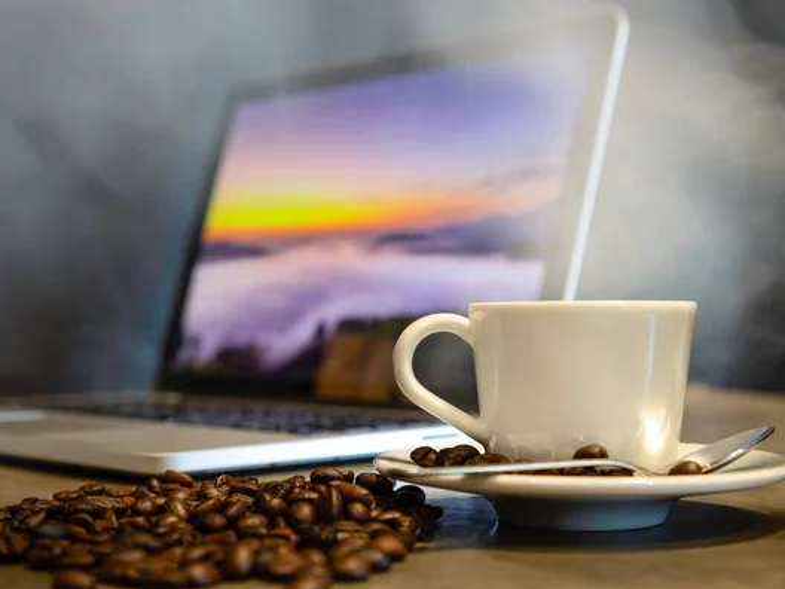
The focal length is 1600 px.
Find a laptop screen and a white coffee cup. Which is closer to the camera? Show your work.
Laptop screen: pixel (375, 219), depth ≈ 90.4 cm
White coffee cup: pixel (567, 375), depth ≈ 55.0 cm
Comparison: 55.0 < 90.4
Answer: white coffee cup
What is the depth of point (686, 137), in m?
1.138
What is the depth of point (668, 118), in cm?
112.5
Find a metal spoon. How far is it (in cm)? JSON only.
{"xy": [700, 455], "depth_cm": 57.1}
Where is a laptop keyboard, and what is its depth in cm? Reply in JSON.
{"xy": [247, 415], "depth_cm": 82.0}
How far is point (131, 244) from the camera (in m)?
1.153
